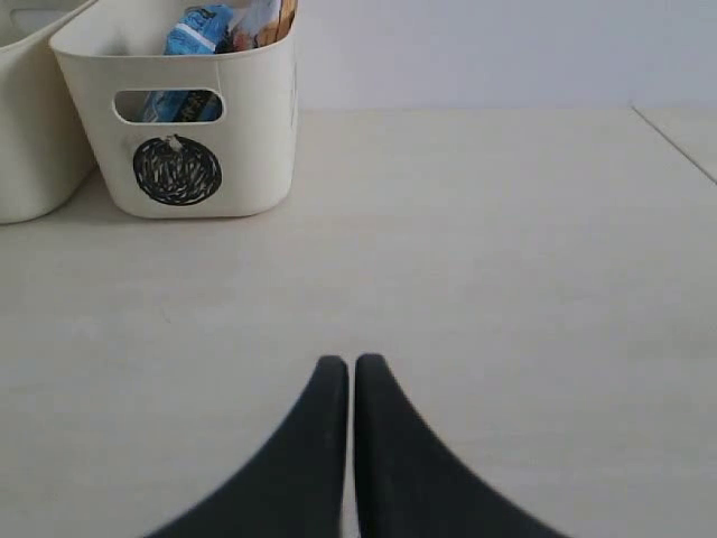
### Which one is less deep in the scene, pixel (667,64) or pixel (631,244)?
pixel (631,244)

### For this image, determine the depth of pixel (678,300). (in cm) No need to be exact. Number only.
38

### Tell me the distance between pixel (258,231) and pixel (667,64). (in cm) No need to be exact. Number only.
51

### Is pixel (545,87) more distant from the camera than 150 centimetres?
No

### In this image, is pixel (258,231) over 80 centimetres away from the camera?
No

### How far from the camera would you say pixel (638,348) is? (in cm) No need to be exact. Number only.
35

### i need the depth for pixel (583,452)
(in cm) No need to be exact. Number only.
29

### Roughly how far is pixel (638,348) from pixel (631,244) in the actual scene? (in cm) No need to be exact. Number only.
12

